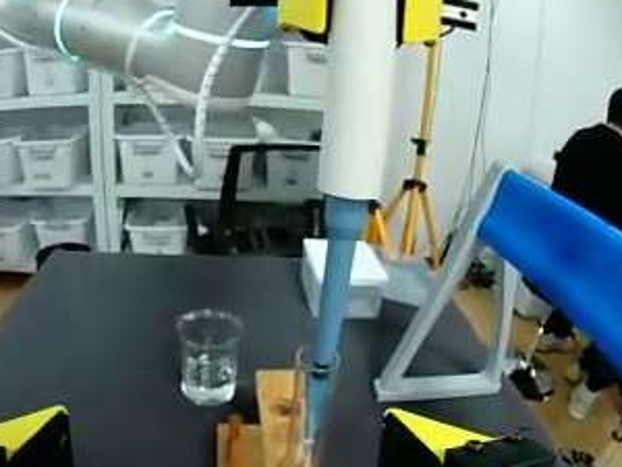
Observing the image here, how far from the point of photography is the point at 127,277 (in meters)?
0.648

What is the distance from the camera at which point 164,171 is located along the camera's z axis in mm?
1805

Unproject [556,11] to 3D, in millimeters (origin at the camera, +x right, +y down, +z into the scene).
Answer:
(1679, -1443, 2278)

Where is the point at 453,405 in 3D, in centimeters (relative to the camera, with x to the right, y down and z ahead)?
(17.1, 19.2, 46.0)

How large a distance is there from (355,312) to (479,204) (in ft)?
0.915

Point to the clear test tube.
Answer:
(301,436)

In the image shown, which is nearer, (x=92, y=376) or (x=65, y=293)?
(x=92, y=376)

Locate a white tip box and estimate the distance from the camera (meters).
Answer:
(368,301), 0.612 meters

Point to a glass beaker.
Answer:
(208, 358)

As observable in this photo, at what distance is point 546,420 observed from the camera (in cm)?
148.2

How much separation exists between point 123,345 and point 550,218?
47.9cm

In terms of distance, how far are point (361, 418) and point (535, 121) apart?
2.704 metres

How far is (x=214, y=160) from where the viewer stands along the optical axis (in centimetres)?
178.6

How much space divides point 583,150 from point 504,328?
1.288 metres

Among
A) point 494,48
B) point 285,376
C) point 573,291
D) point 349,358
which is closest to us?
point 573,291

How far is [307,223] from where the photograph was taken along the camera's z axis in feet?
5.755

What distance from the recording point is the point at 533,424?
17.05 inches

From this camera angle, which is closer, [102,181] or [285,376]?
[285,376]

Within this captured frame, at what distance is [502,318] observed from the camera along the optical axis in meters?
0.451

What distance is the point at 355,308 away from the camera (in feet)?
2.010
